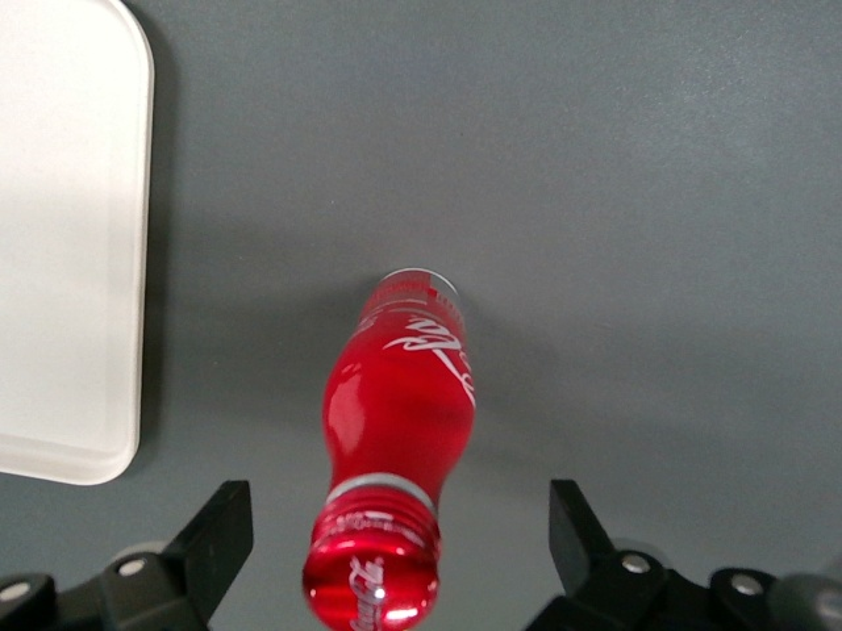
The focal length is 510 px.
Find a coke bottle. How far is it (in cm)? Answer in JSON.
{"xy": [399, 395], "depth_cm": 14.7}
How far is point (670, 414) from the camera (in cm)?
30.1
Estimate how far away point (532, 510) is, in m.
0.321
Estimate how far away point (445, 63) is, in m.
0.244
